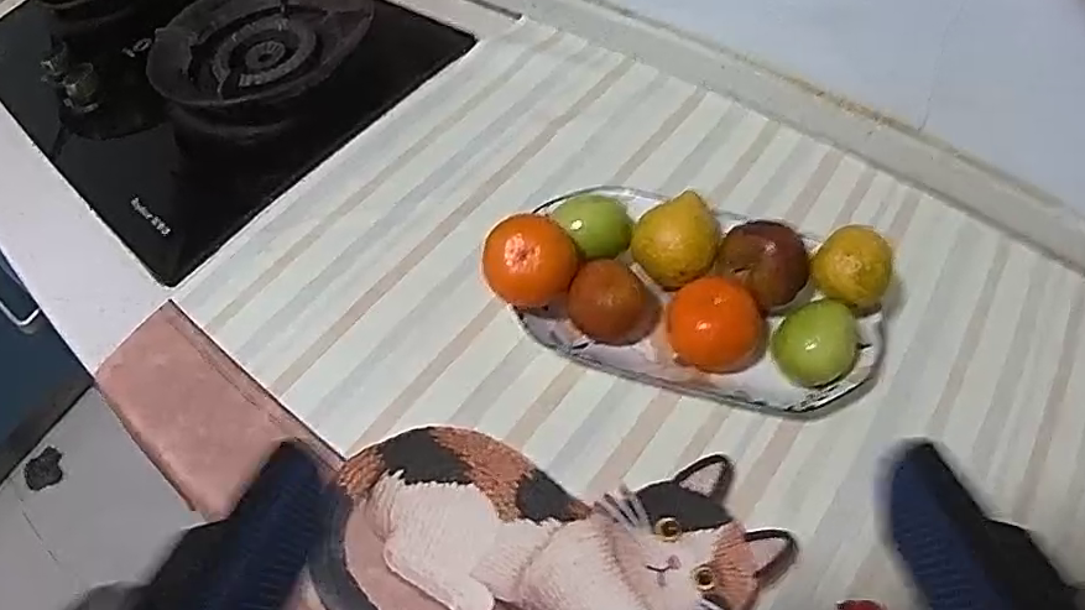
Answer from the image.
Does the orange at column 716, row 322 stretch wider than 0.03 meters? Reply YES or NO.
YES.
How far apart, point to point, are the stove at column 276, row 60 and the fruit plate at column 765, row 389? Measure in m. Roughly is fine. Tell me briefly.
They're about 0.57 meters apart.
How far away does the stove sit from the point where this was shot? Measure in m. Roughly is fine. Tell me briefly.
I'd say 0.72 meters.
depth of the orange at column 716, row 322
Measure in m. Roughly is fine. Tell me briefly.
About 0.49 meters.
